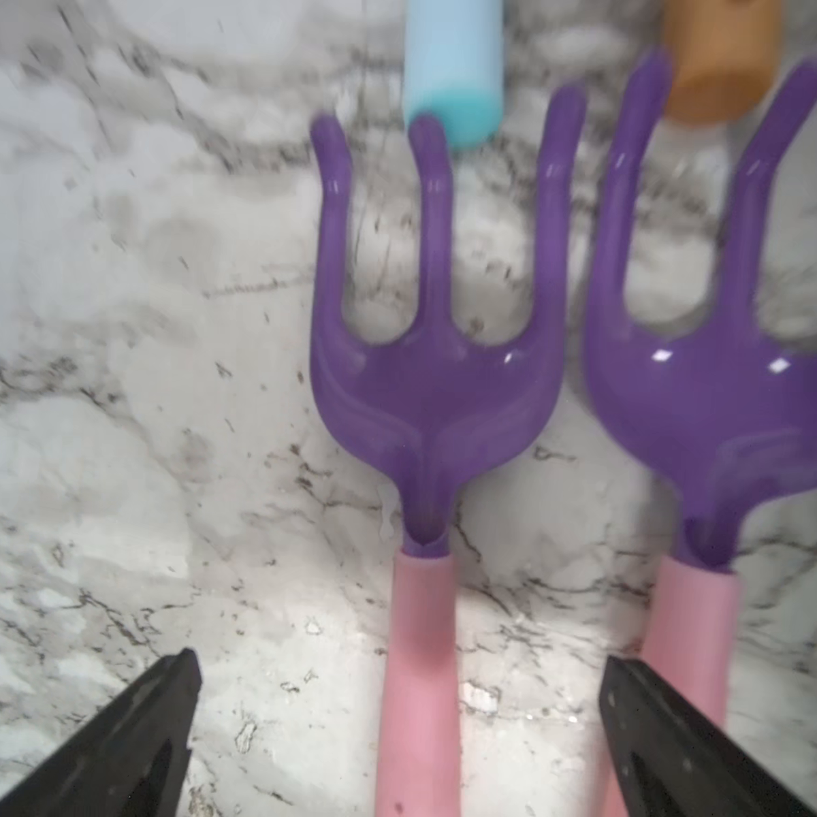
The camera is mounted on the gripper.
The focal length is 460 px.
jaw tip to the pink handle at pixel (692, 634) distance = 2.8 inches
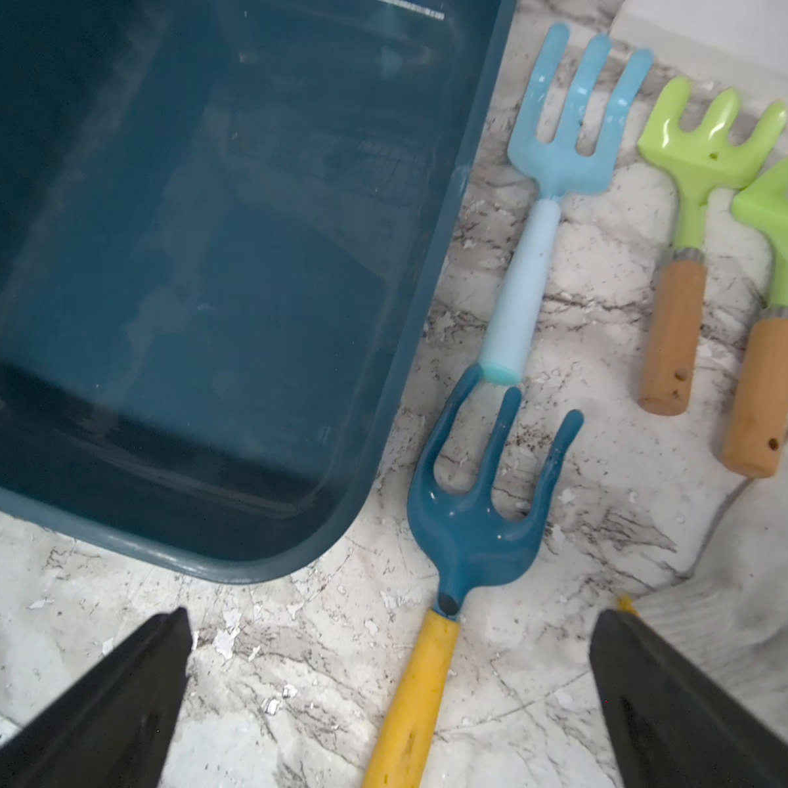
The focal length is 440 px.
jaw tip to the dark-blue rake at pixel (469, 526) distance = 5.2 inches
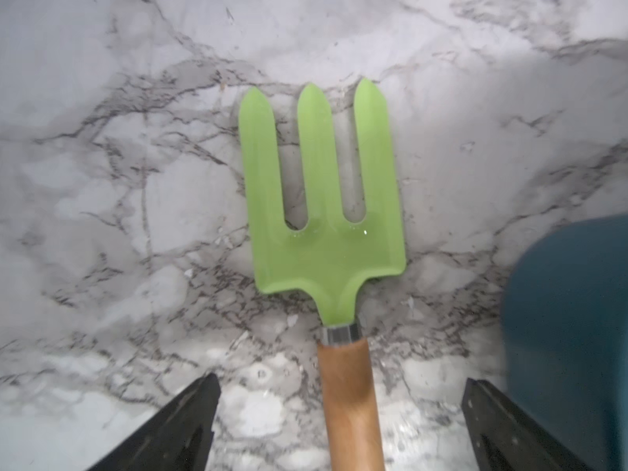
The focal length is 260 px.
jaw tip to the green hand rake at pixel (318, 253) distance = 2.1 inches
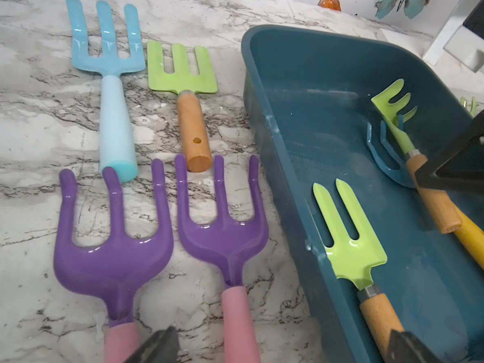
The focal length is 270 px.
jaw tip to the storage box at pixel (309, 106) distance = 11.0 inches
